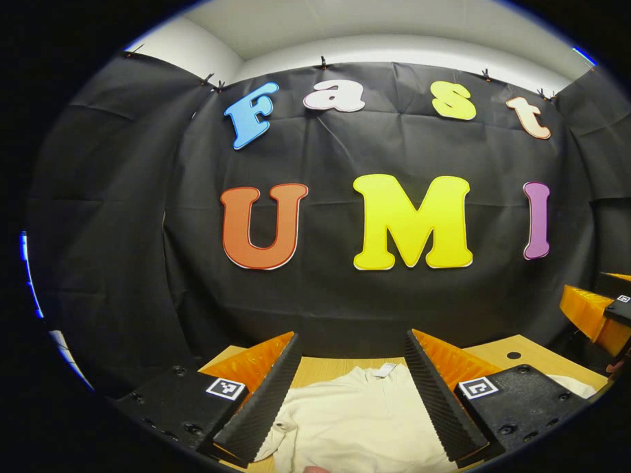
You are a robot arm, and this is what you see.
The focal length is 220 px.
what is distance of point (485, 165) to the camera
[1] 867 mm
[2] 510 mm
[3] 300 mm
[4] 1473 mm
[2]
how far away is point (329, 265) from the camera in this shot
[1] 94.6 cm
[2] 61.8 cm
[2]
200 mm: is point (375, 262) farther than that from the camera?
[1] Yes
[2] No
[1]
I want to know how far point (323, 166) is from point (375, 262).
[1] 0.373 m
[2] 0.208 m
[1]
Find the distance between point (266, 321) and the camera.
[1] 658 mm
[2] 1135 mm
[1]
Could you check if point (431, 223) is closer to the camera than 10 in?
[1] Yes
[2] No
[2]
